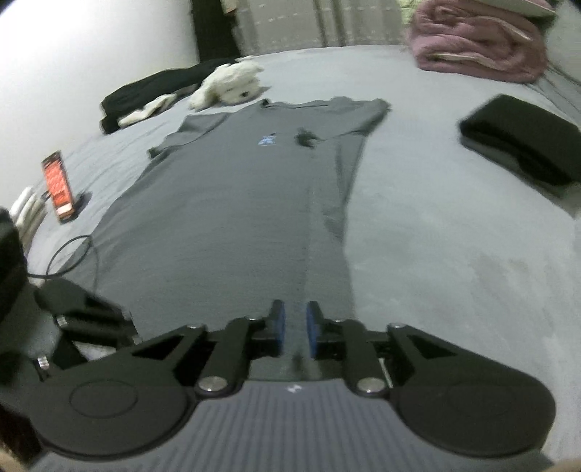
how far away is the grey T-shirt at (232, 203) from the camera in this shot Around 33.1cm.
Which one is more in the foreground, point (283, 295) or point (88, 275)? Point (283, 295) is closest.
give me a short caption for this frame Gripper over a partly folded garment
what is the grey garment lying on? It's lying on a bed with a white sheet.
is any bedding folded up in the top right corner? Yes, there's a folded pinkish-mauve blanket there.
